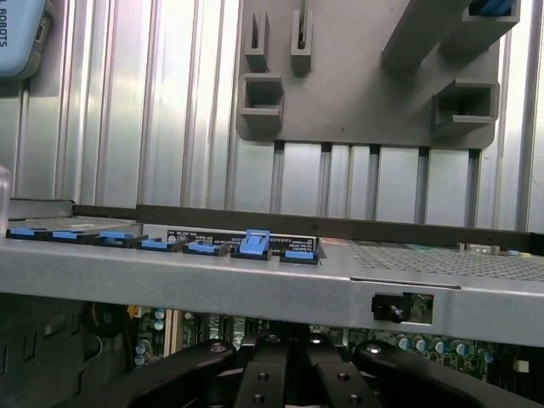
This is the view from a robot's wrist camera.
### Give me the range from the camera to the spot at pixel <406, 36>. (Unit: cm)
The depth is 22.4 cm.

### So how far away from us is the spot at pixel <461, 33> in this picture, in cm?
Roughly 24.3 cm.

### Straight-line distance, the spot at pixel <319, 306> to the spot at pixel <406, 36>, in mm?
~201 mm

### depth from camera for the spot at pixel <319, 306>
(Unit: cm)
Close to 11.3 cm.

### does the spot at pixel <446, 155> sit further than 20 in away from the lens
no

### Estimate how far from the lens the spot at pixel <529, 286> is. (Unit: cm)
The depth is 11.9 cm.

